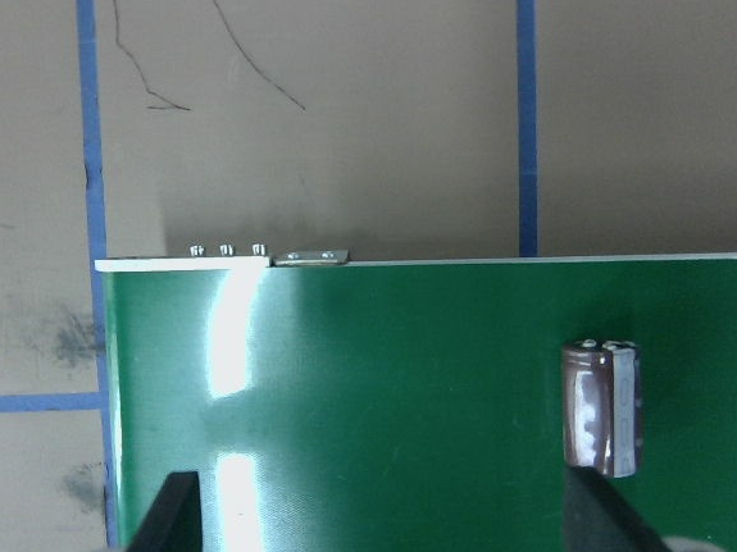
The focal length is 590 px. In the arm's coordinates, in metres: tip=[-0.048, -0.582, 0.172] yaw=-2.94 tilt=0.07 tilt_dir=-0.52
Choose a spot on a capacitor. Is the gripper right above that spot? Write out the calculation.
Capacitor: at (601, 373)
Spot straight below the gripper: (370, 381)
Offset right in the image ≈ 0.097 m
Offset up in the image ≈ 0.008 m
Image right, in the arm's axes = (cos(yaw), sin(yaw)) = (cos(-2.94), sin(-2.94)) = (-0.980, -0.200)
Image up, in the arm's axes = (-sin(yaw), cos(yaw)) = (0.200, -0.980)
Move = offset right × image right + offset up × image up = 0.097 × (-0.980, -0.200) + 0.008 × (0.200, -0.980) = (-0.093, -0.027) m
New position = tip + move = (-0.048, -0.582) + (-0.093, -0.027) = (-0.141, -0.609) m
Distance to move = √((-0.093)² + (-0.027)²) = 0.097 m
Lined up (within 0.02 m)? 0.097 ≥ 0.02, so no
